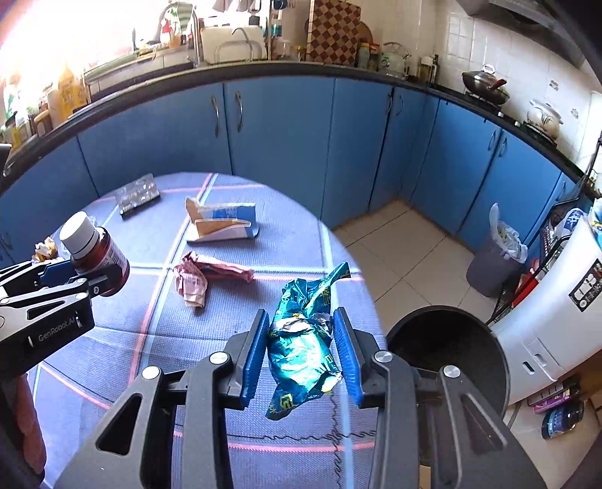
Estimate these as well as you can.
> Of the black bin at (451,338) and the spot at (160,140), is the latter farther from the camera?
Yep
> Of the spot at (364,102) and the spot at (105,222), is the latter farther from the camera?
Nope
> Of the spot at (291,56) and the spot at (310,245), is the latter farther from the camera?
Nope
> Of the spot at (355,194) and the spot at (167,224), is the latter farther from the camera?
Nope
> Could you work out the distance between the spot at (364,102) and the black bin at (451,338)?
Approx. 83.0 centimeters
> So how far is the spot at (105,222) from the spot at (167,224)?
Approx. 13.5 centimeters
